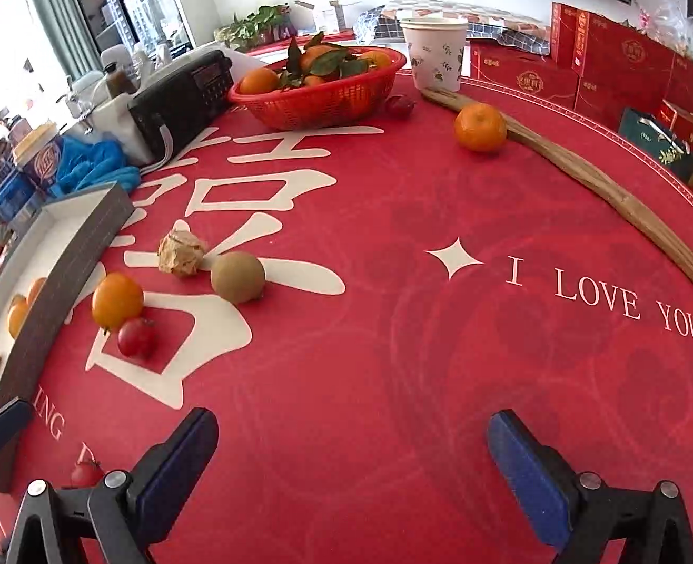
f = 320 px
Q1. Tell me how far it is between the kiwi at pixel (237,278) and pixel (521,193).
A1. 17.7 centimetres

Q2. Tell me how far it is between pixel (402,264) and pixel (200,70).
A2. 35.0 centimetres

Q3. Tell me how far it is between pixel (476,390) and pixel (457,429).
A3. 1.8 centimetres

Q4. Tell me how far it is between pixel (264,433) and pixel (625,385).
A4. 16.3 centimetres

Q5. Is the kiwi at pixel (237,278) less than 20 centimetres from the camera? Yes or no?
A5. yes

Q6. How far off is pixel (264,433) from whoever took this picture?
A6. 11.9 centimetres

